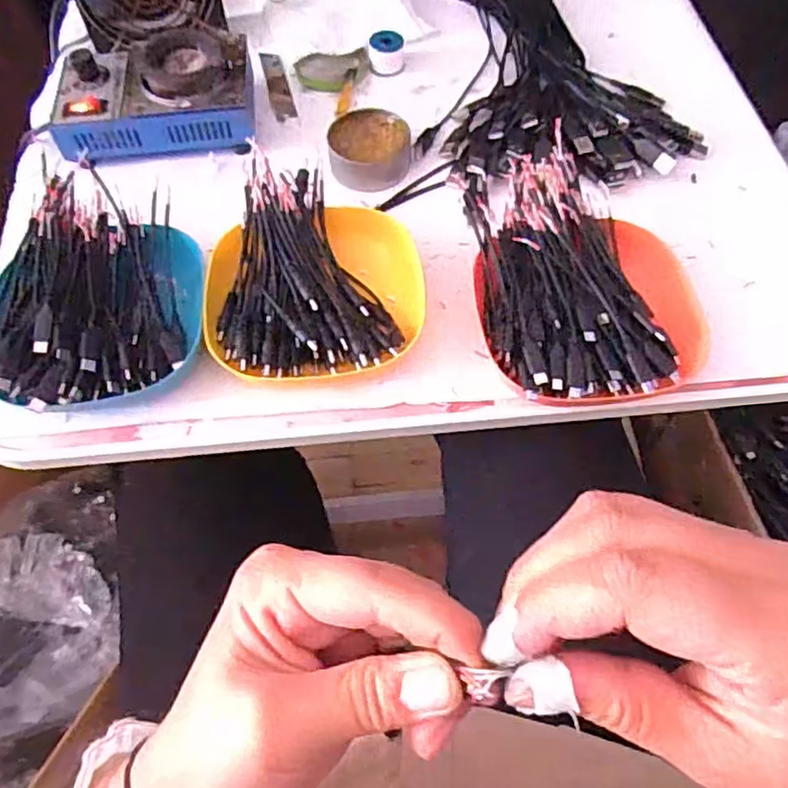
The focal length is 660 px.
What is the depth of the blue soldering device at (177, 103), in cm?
52.0
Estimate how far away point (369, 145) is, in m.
0.502
